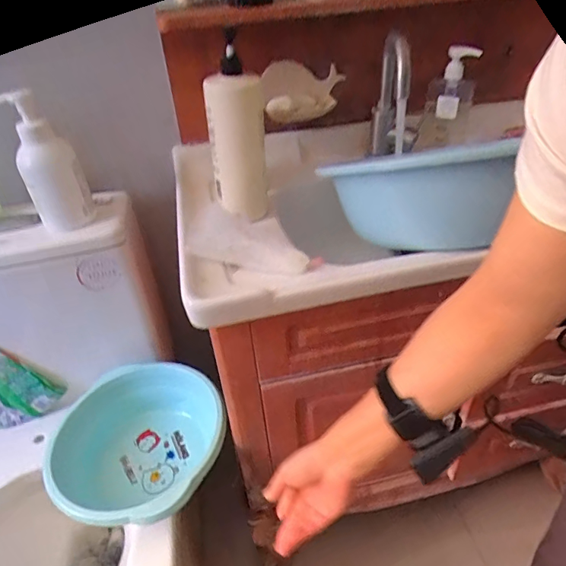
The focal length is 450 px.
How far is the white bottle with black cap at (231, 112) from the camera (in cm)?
66.1
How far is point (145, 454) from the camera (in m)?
0.695
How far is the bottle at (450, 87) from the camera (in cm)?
82.7
